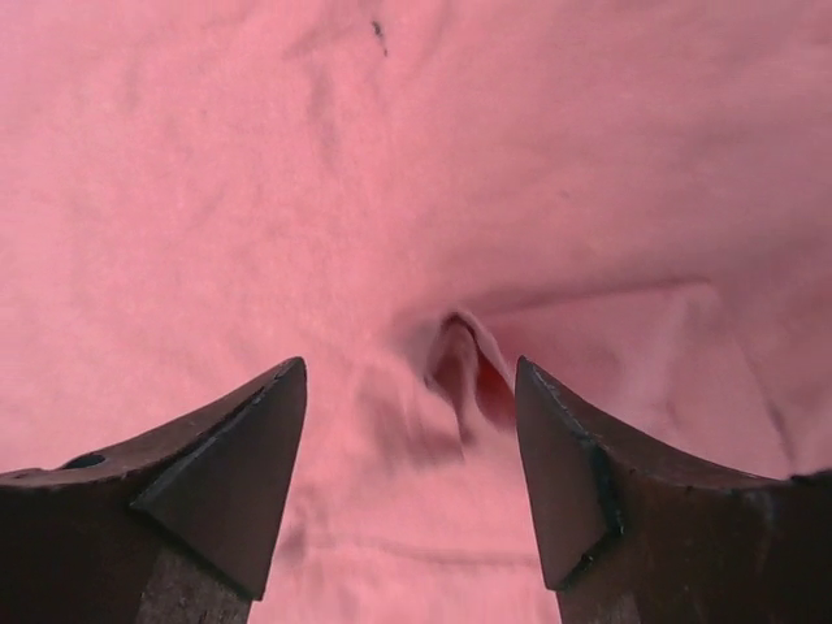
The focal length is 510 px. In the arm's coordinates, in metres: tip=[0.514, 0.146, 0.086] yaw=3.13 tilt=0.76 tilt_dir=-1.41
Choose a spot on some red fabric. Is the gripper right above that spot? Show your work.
Red fabric: at (579, 185)
Where the gripper would land: (439, 335)
Offset right in the picture ≈ 0.053 m
Offset up in the picture ≈ 0.060 m
Picture right, in the arm's axes = (cos(yaw), sin(yaw)) = (cos(3.13), sin(3.13)) = (-1.000, 0.012)
Picture up, in the arm's axes = (-sin(yaw), cos(yaw)) = (-0.012, -1.000)
Move = offset right × picture right + offset up × picture up = 0.053 × (-1.000, 0.012) + 0.060 × (-0.012, -1.000) = (-0.054, -0.059) m
Target = tip + move = (0.514, 0.146) + (-0.054, -0.059) = (0.460, 0.087) m
Length of the move = √((-0.054)² + (-0.059)²) = 0.080 m
Lined up (within 0.02 m)? 0.080 ≥ 0.02, so no
